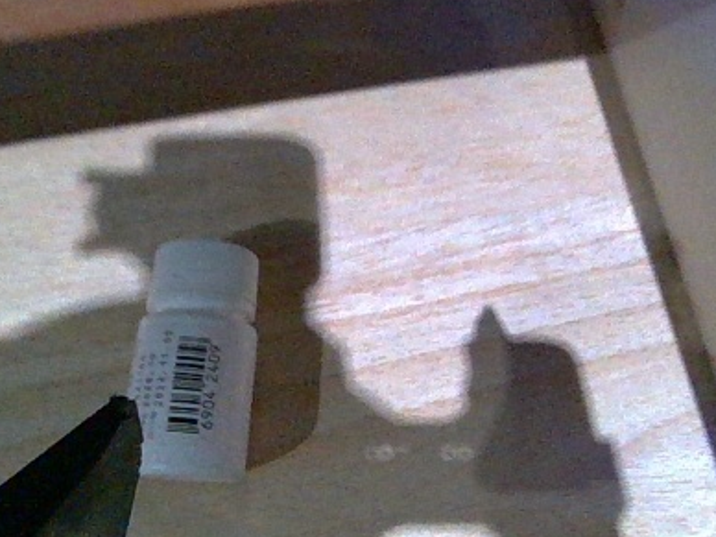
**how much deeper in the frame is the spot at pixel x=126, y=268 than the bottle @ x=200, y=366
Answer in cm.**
3.8 cm.

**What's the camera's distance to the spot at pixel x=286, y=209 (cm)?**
21.7 cm.

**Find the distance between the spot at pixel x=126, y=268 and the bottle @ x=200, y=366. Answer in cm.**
5.3 cm.

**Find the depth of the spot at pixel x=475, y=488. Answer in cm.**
19.0 cm.

